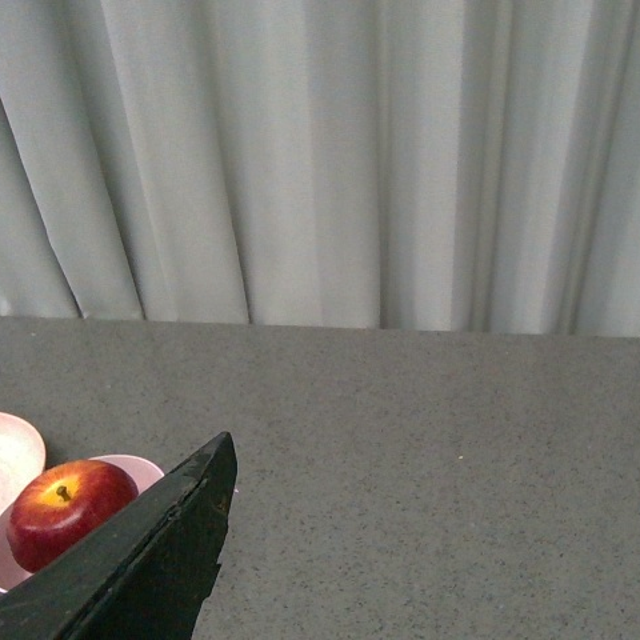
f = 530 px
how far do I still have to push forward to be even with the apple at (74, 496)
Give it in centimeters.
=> 17.3 cm.
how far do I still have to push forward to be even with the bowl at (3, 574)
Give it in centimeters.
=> 14.9 cm.
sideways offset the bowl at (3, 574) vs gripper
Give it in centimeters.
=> 27.9 cm to the left.
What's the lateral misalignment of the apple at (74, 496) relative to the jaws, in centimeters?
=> 22.8 cm to the left.
